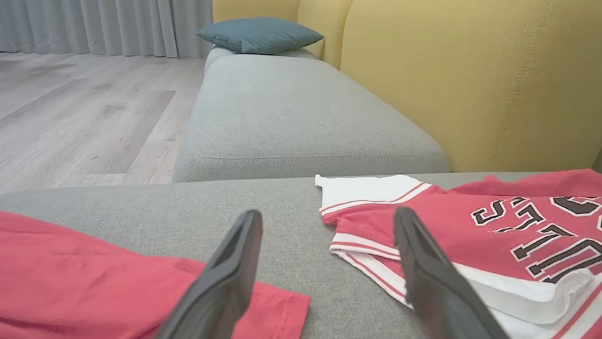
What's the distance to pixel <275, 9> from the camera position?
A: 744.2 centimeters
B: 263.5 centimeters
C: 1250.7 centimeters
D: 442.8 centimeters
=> B
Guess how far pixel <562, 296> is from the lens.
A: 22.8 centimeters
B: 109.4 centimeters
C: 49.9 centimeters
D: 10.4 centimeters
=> A
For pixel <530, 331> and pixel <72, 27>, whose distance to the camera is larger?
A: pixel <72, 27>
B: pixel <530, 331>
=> A
